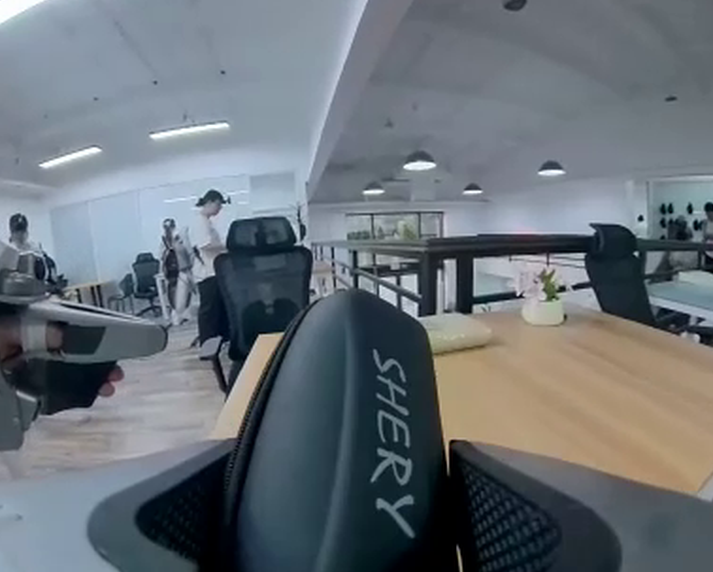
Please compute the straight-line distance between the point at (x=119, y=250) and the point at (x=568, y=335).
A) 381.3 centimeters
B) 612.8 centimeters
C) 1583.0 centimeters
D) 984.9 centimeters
B) 612.8 centimeters
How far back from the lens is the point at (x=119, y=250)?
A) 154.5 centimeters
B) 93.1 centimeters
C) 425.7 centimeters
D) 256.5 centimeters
C) 425.7 centimeters
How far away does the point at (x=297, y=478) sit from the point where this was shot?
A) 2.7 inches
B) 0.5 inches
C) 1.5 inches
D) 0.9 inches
A) 2.7 inches
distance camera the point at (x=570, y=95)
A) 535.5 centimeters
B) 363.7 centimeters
B) 363.7 centimeters
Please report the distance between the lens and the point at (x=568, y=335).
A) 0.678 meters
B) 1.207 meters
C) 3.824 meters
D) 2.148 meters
A) 0.678 meters
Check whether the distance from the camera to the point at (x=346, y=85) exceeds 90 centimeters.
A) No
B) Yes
B) Yes
